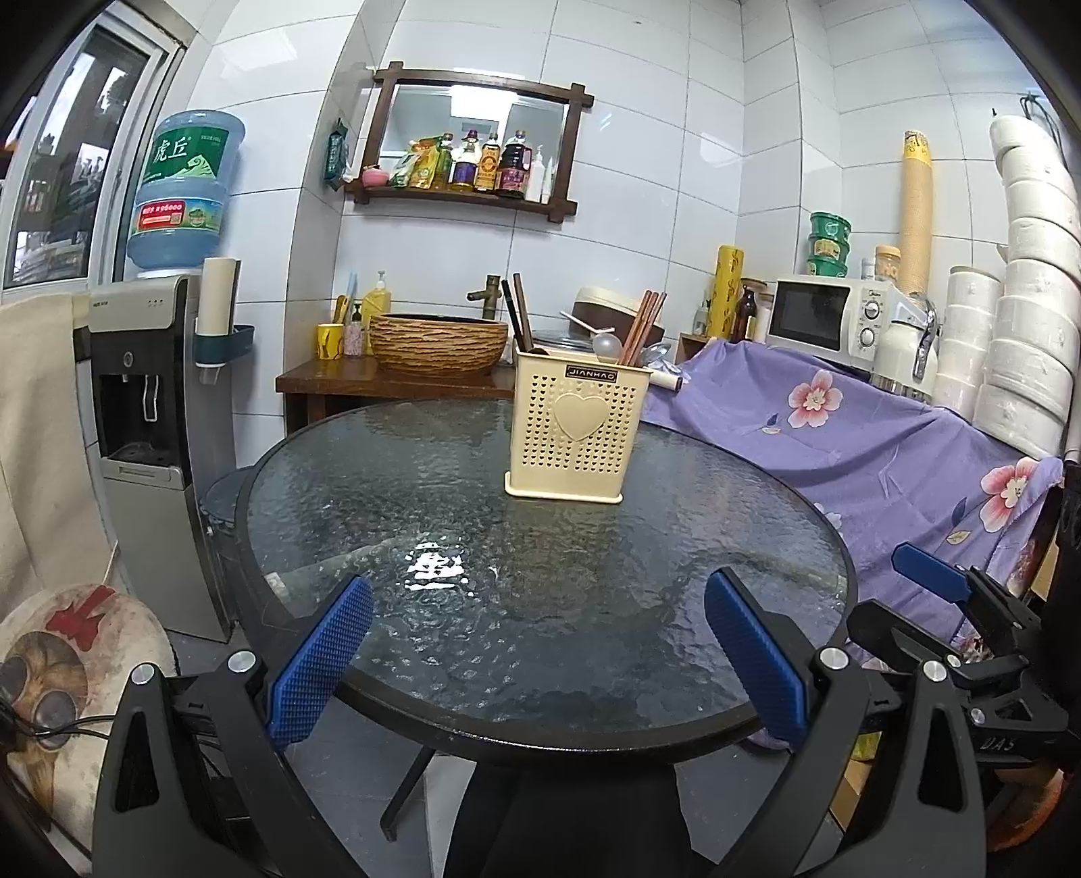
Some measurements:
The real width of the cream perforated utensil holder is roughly 13 cm.
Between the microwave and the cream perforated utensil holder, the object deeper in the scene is the microwave.
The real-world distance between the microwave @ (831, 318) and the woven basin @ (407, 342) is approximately 113 cm.
